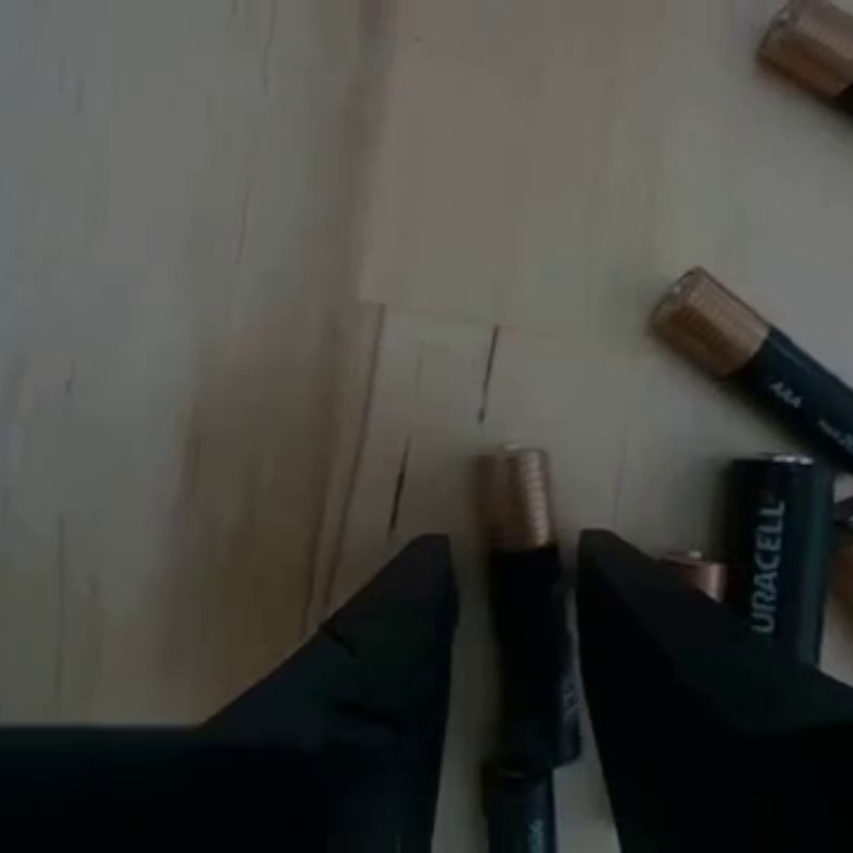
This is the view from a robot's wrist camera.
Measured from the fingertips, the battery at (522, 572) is 0.006 m away.
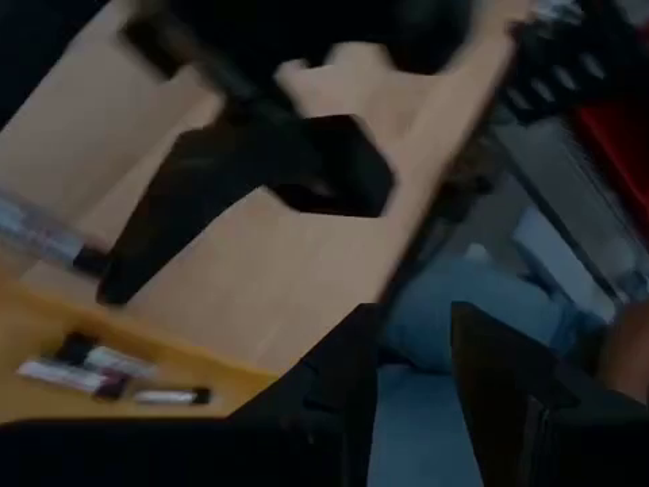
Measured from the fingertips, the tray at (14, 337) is 0.225 m away.
